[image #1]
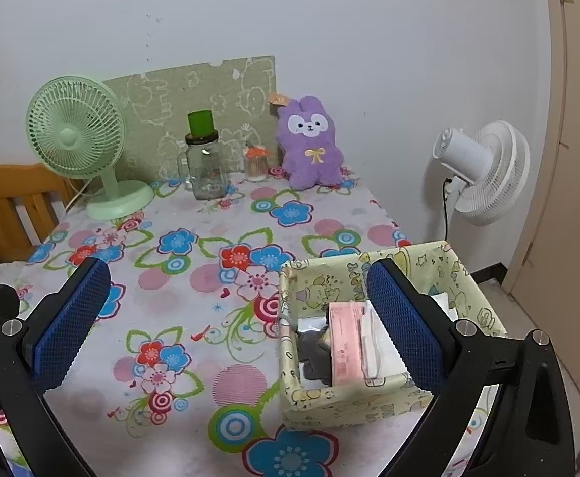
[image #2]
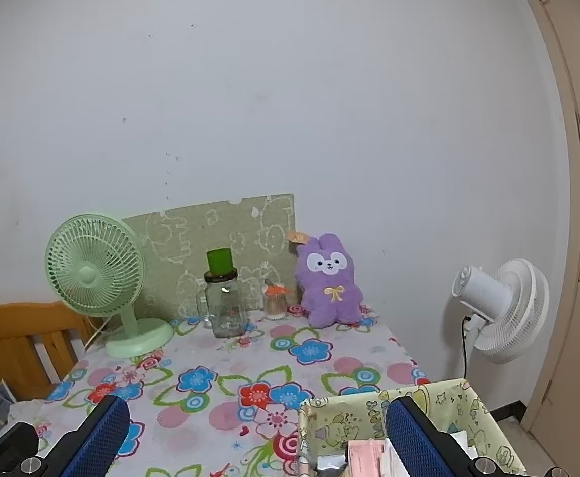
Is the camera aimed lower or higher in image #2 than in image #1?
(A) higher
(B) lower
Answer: A
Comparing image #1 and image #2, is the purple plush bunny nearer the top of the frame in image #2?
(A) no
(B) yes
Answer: A
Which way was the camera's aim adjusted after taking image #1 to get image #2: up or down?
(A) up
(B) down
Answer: A
